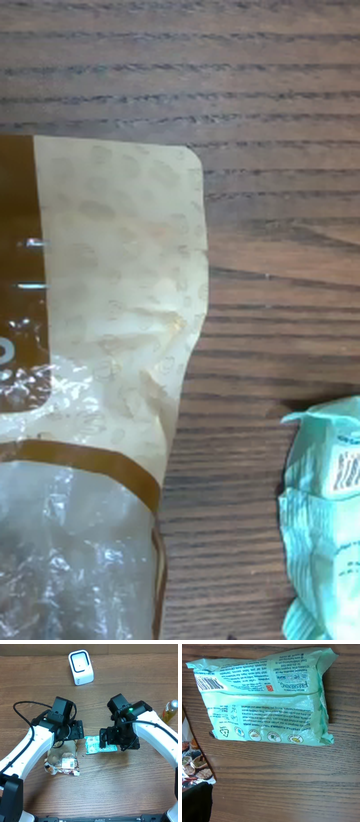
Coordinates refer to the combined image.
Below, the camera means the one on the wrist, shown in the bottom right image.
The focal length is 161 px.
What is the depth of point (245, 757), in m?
0.194
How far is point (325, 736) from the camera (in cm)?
12.8
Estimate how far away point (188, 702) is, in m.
0.172
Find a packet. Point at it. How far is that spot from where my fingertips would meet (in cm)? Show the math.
Where the fingertips would meet: pixel (294, 791), depth ≈ 9.5 cm
Packet: pixel (266, 698), depth ≈ 12.5 cm
Ahead = object depth - fingertip depth = 12.5 - 9.5 = 3.0 cm
Right of the fingertips ≈ -2.2 cm
Down from the fingertips ≈ -6.1 cm
Straight-line distance = √(ahead² + right² + down²) = √(3.0² + (-2.2)² + (-6.1)²) = 7.1 cm
